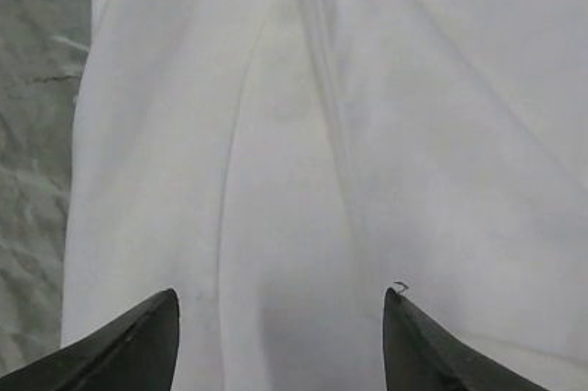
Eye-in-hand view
Operator: State the lateral offset of the cloth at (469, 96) with respect to the gripper tips. Use a full sentence.
Robot: The left/right displacement of the cloth relative to the tool tip is 62 mm right.
Operator: In gripper-forward terms, how far away is the cloth from the tips? Use a full sentence.
Robot: Ignoring sideways offset, the cloth is ahead of the fingertips along the gripper's pointing direction by 78 mm.
